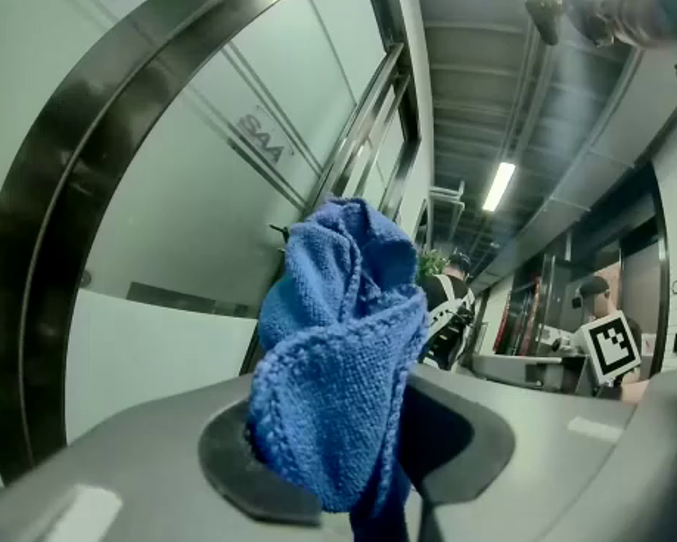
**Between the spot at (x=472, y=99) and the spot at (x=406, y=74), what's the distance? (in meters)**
1.39

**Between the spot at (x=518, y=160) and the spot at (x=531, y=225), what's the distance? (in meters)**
1.40

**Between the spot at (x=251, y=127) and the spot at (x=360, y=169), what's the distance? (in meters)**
0.73

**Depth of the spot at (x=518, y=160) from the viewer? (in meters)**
2.18

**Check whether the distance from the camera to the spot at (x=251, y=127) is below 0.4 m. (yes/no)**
No

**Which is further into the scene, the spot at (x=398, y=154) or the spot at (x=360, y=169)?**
spot at (x=398, y=154)

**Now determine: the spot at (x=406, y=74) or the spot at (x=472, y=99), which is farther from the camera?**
spot at (x=472, y=99)

